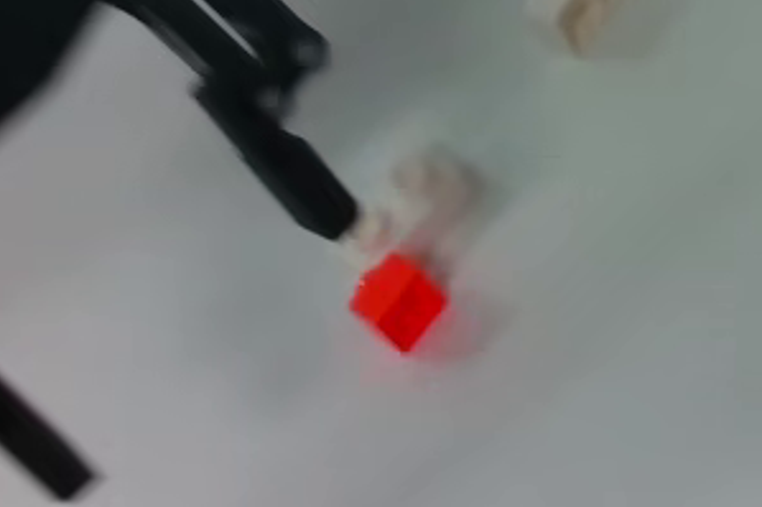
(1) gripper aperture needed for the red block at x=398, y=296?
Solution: 1.8 cm
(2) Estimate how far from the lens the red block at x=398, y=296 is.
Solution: 32.3 cm
